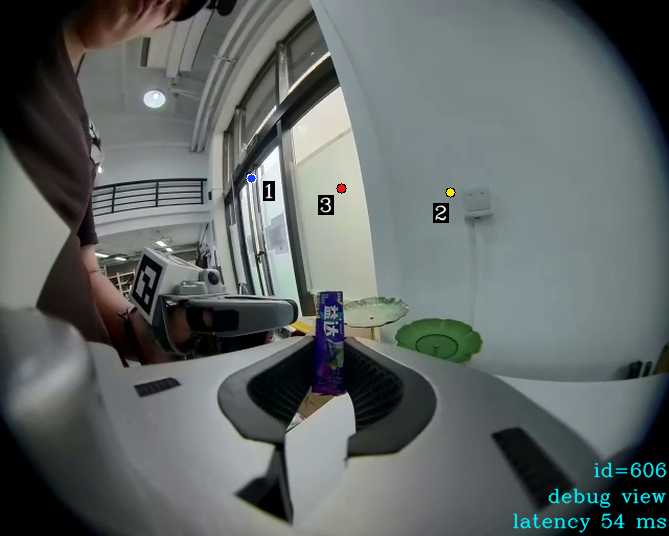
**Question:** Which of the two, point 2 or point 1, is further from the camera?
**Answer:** Point 1.

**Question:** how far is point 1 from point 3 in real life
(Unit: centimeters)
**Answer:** Approximately 167.7 cm.

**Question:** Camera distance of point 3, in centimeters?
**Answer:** Approximately 108.1 cm.

